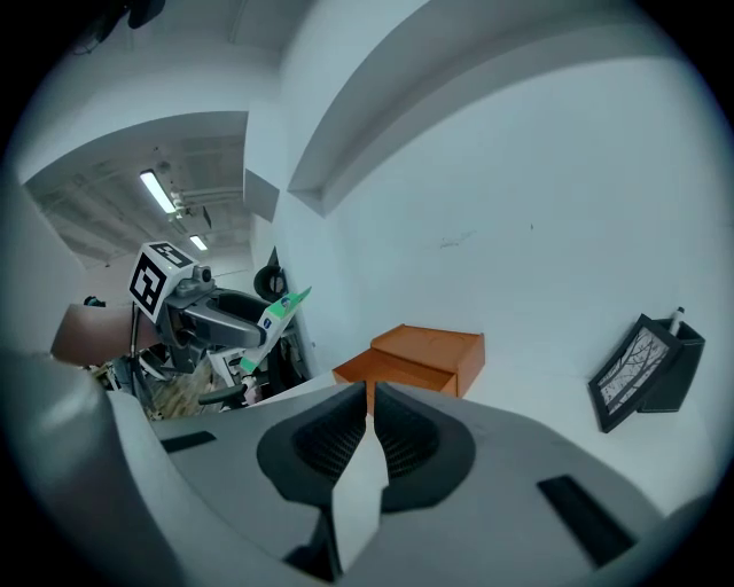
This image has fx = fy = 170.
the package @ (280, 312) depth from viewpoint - 18.0 cm
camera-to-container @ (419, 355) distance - 35.7 cm
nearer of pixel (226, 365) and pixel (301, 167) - Pixel (301, 167)
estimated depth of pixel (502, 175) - 24.9 cm
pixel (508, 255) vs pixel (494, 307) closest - Pixel (508, 255)
